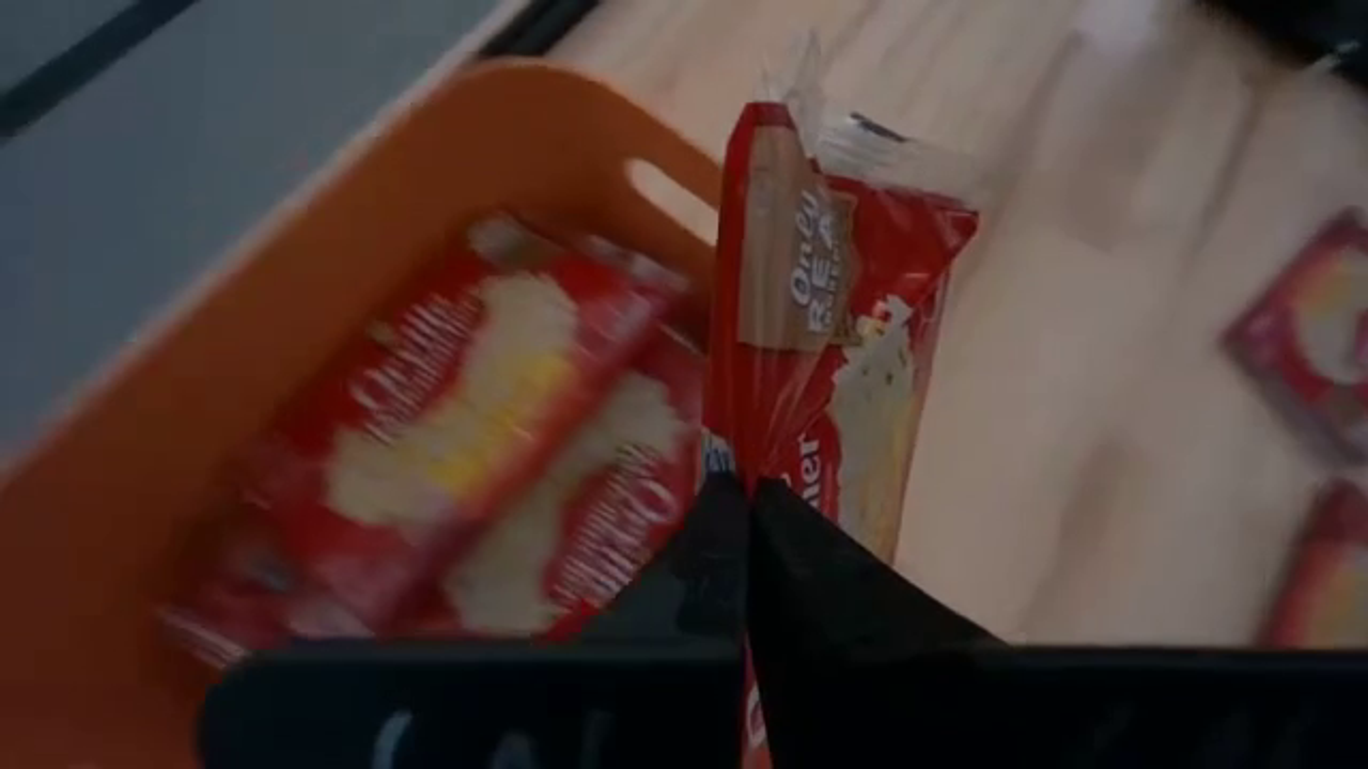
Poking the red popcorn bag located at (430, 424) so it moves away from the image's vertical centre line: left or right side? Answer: Right
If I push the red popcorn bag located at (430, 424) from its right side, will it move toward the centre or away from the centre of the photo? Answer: Away from the centre
